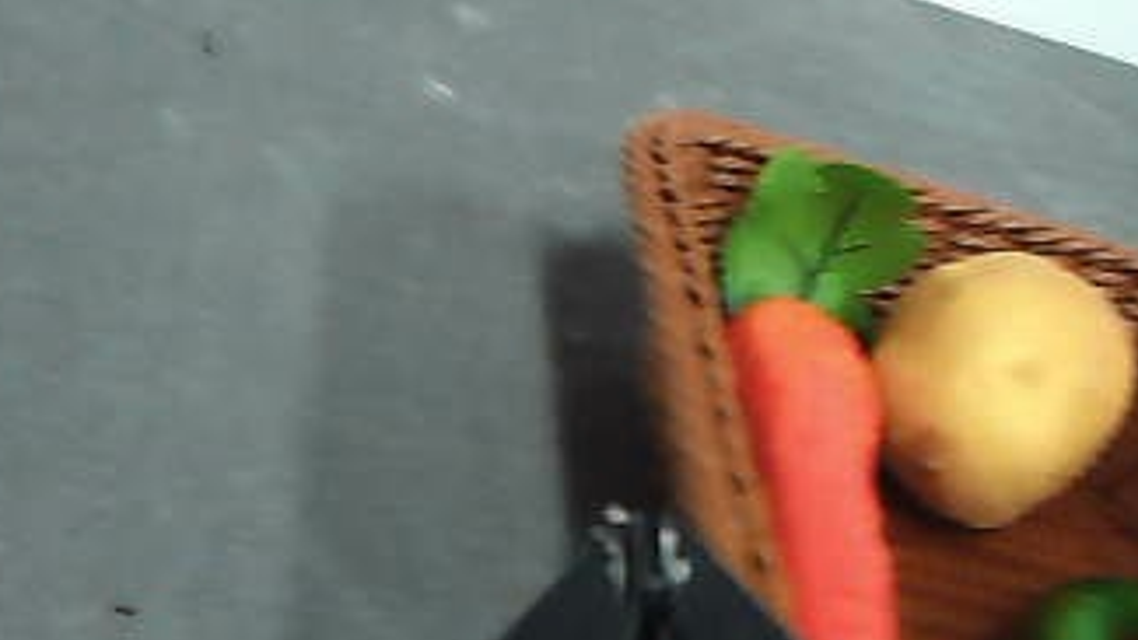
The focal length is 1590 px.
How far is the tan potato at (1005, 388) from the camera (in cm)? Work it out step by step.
Actual span: about 6.2 cm
Edge pixels: (905, 288), (1088, 471)
Span in pixels = sqrt((1088 - 905)^2 + (471 - 288)^2) = 259 px
Distance from the camera = focal length * actual span / span in pixels = 1590 * 6.2 / 259 = 38.1 cm
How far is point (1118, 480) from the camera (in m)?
0.449
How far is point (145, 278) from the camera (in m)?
0.384
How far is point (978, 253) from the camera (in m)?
0.454
